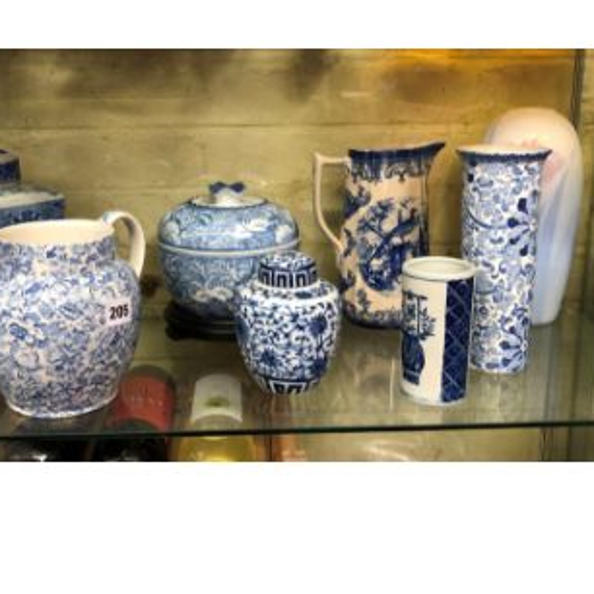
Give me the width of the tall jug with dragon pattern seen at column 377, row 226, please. ~0.13 meters
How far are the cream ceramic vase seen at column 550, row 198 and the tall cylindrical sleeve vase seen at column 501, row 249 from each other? ~0.12 meters
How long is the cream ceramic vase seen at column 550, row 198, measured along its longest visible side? ~0.24 meters
